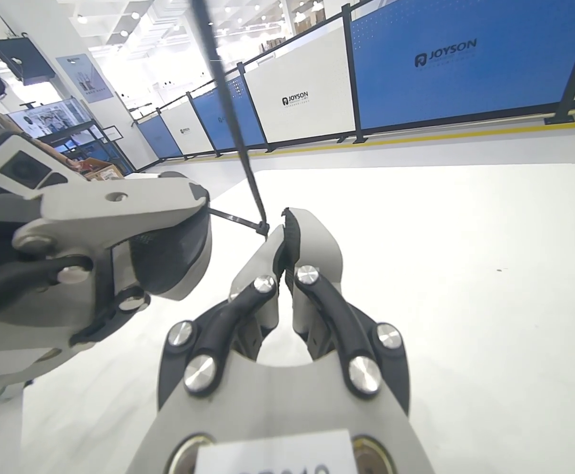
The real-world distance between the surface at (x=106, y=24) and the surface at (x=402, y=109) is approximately 636 cm.
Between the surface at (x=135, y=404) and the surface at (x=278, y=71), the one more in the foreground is the surface at (x=135, y=404).
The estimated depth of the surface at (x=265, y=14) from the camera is 452 cm.
